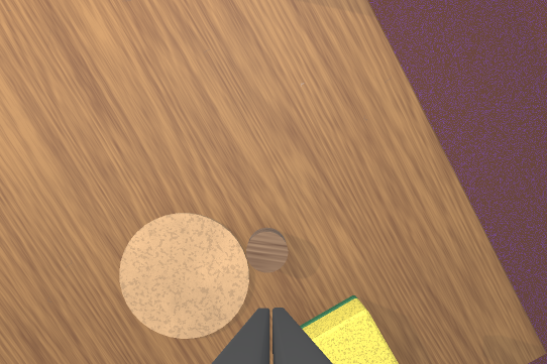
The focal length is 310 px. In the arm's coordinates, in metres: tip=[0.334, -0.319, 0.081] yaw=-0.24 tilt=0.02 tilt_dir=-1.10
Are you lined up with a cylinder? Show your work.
Cylinder: at (266, 250)
Spot straight below the gripper: (269, 264)
Offset right in the image ≈ -0.002 m
Offset up in the image ≈ 0.010 m
Image right, in the arm's axes = (cos(yaw), sin(yaw)) = (cos(-0.24), sin(-0.24)) = (0.971, -0.238)
Image up, in the arm's axes = (-sin(yaw), cos(yaw)) = (0.238, 0.971)
Move = offset right × image right + offset up × image up = -0.002 × (0.971, -0.238) + 0.010 × (0.238, 0.971) = (0.000, 0.010) m
Goal = tip + move = (0.334, -0.319) + (0.000, 0.010) = (0.334, -0.309) m
Length of the move = √(0.000² + 0.010²) = 0.010 m
Lined up (within 0.02 m)? 0.010 < 0.02, so yes
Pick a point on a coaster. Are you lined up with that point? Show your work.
Coaster: at (184, 275)
Spot straight below the gripper: (269, 264)
Offset right in the image ≈ -0.068 m
Offset up in the image ≈ -0.013 m
Image right, in the arm's axes = (cos(yaw), sin(yaw)) = (cos(-0.24), sin(-0.24)) = (0.971, -0.238)
Image up, in the arm's axes = (-sin(yaw), cos(yaw)) = (0.238, 0.971)
Move = offset right × image right + offset up × image up = -0.068 × (0.971, -0.238) + (-0.013) × (0.238, 0.971) = (-0.069, 0.004) m
Goal = tip + move = (0.334, -0.319) + (-0.069, 0.004) = (0.265, -0.315) m
Length of the move = √((-0.069)² + 0.004²) = 0.069 m
Lined up (within 0.02 m)? 0.069 ≥ 0.02, so no
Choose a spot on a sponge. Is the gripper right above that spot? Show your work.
Sponge: at (365, 361)
Spot straight below the gripper: (269, 264)
Offset right in the image ≈ 0.070 m
Offset up in the image ≈ -0.071 m
Image right, in the arm's axes = (cos(yaw), sin(yaw)) = (cos(-0.24), sin(-0.24)) = (0.971, -0.238)
Image up, in the arm's axes = (-sin(yaw), cos(yaw)) = (0.238, 0.971)
Move = offset right × image right + offset up × image up = 0.070 × (0.971, -0.238) + (-0.071) × (0.238, 0.971) = (0.051, -0.086) m
Goal = tip + move = (0.334, -0.319) + (0.051, -0.086) = (0.385, -0.405) m
Length of the move = √(0.051² + (-0.086)²) = 0.100 m
Lined up (within 0.02 m)? 0.100 ≥ 0.02, so no
